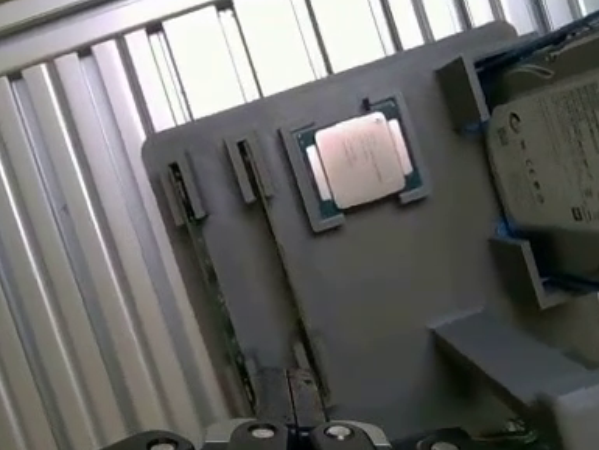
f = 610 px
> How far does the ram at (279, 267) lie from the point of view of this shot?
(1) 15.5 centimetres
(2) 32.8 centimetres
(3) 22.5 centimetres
(2)
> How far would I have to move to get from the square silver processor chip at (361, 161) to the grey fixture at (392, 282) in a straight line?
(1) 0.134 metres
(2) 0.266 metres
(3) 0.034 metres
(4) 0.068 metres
(4)
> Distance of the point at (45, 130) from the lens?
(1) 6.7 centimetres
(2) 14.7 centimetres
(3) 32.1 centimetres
(3)
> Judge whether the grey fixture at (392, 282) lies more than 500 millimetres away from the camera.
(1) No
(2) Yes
(1)
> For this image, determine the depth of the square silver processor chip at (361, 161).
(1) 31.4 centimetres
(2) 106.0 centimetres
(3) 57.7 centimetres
(1)
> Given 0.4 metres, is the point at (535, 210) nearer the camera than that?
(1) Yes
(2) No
(1)
